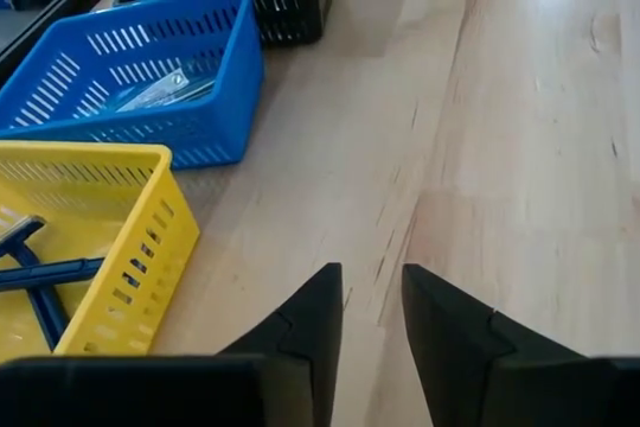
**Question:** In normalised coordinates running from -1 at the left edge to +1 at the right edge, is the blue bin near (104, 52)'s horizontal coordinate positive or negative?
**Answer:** negative

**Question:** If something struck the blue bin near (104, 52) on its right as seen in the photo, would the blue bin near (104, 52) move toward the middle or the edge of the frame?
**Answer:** the edge

